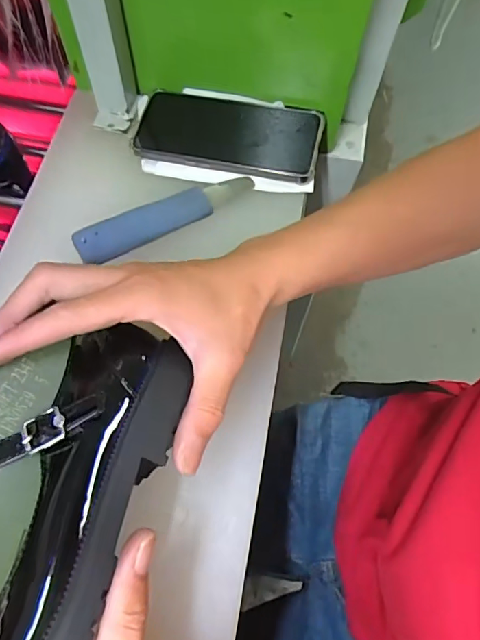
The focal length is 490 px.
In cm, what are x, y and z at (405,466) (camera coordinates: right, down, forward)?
(15.0, 13.3, 44.5)

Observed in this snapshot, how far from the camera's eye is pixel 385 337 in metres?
1.188

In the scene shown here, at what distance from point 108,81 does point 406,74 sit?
126.8cm

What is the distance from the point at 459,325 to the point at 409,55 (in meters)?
0.777

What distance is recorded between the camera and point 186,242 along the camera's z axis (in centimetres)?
40.6

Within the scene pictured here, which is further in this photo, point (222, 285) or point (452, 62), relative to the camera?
point (452, 62)

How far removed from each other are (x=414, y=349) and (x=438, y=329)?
7.4cm

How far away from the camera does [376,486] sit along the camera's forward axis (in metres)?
0.443

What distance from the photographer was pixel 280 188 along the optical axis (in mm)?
431

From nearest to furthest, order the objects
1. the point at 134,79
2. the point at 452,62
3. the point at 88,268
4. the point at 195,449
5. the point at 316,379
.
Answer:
the point at 195,449
the point at 88,268
the point at 134,79
the point at 316,379
the point at 452,62

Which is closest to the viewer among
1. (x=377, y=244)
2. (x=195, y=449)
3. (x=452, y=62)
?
(x=195, y=449)

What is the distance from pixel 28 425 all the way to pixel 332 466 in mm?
316

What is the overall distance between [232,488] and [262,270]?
0.149 metres

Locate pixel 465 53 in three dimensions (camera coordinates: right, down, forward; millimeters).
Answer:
(667, -789, 1453)

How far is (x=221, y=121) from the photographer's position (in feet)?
1.576

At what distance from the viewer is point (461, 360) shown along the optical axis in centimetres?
120.4

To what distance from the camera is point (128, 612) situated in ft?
0.731

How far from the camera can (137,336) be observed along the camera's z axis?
30.4 centimetres

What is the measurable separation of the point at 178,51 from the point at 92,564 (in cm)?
54.4

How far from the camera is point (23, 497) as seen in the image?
0.826ft

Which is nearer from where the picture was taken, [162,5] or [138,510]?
[138,510]

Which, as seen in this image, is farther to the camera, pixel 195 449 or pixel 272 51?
pixel 272 51

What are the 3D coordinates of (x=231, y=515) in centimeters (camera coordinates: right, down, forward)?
(-0.6, 13.1, 32.8)
